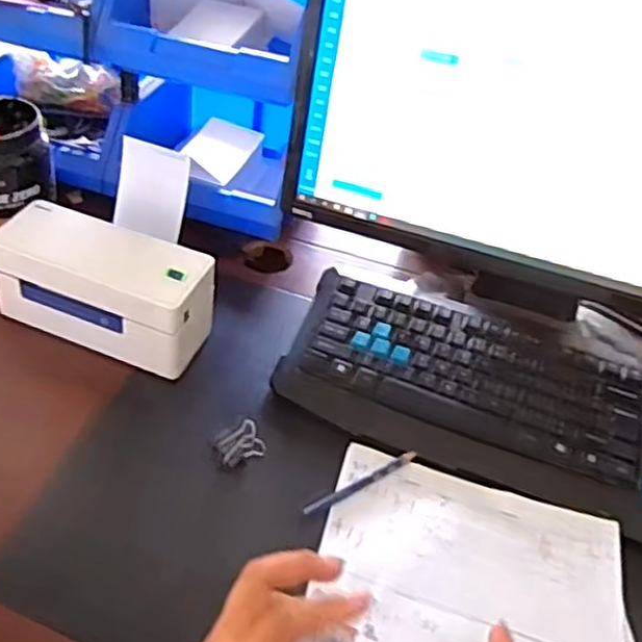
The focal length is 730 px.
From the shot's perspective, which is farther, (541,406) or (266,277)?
(266,277)

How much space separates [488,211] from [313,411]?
0.827 ft

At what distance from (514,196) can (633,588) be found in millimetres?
329

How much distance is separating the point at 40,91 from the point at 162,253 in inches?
16.74

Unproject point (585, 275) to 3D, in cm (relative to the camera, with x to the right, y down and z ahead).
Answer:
(24.4, -4.7, 71.4)

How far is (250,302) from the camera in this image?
76.3 cm

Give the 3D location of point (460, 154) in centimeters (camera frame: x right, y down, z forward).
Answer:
(12.7, -15.7, 67.8)

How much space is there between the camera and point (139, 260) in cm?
64.3

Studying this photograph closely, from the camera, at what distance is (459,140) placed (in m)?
0.672

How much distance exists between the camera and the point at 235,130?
90.7 cm

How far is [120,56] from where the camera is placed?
0.752 metres

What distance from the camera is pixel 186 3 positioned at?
0.824m

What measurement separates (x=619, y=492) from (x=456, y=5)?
1.386 feet

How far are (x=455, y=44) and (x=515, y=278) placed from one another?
10.70 inches

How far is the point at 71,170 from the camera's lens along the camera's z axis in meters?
0.838

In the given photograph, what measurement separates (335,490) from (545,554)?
16.2 cm

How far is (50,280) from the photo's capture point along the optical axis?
660 millimetres

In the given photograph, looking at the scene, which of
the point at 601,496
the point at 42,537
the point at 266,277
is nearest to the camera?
the point at 42,537

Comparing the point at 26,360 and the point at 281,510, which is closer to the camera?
the point at 281,510

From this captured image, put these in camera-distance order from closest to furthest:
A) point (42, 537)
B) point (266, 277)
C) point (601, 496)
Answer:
point (42, 537)
point (601, 496)
point (266, 277)

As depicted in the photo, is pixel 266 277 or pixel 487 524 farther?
pixel 266 277

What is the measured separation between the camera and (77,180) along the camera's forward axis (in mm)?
843

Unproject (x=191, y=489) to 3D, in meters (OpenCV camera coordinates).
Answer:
(-0.105, 0.131, 0.590)
